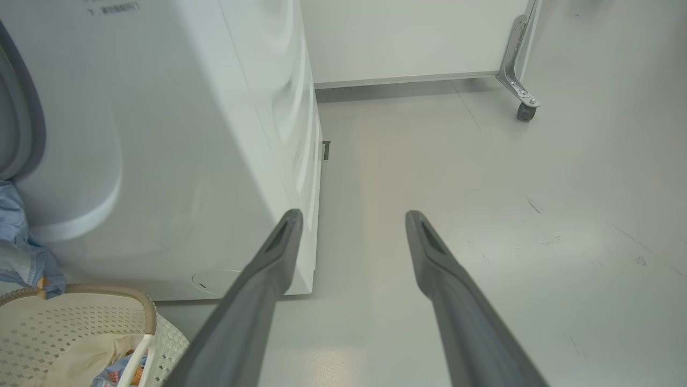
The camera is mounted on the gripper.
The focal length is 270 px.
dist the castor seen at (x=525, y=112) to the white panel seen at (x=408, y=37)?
about 399 millimetres

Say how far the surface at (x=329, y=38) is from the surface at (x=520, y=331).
about 773 millimetres

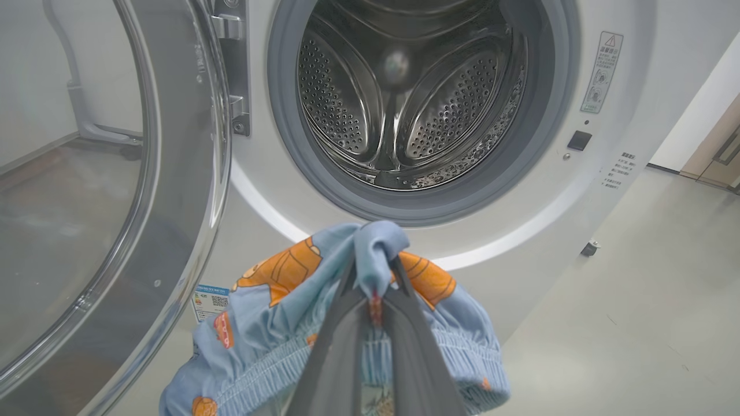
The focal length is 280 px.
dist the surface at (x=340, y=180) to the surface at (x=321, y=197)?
about 35 millimetres

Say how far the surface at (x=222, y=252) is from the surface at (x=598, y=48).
about 512 millimetres

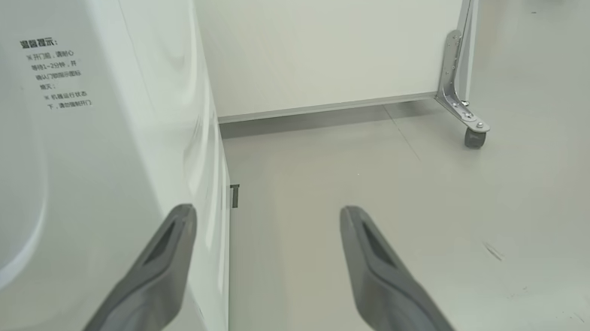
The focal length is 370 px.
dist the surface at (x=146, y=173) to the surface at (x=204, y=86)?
about 368 millimetres

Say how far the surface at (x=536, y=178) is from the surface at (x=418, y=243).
about 342 millimetres

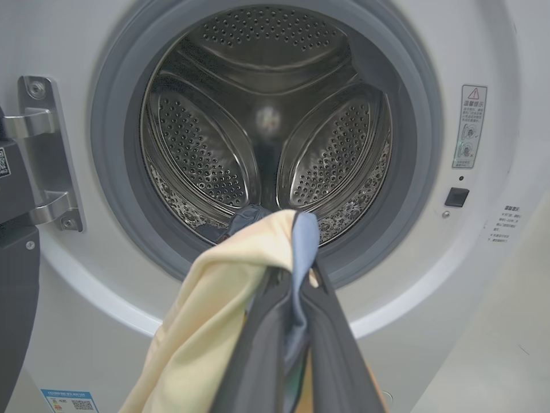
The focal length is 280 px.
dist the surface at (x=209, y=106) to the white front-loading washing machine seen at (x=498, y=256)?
about 501 millimetres

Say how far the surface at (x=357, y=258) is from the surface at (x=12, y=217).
about 328 millimetres

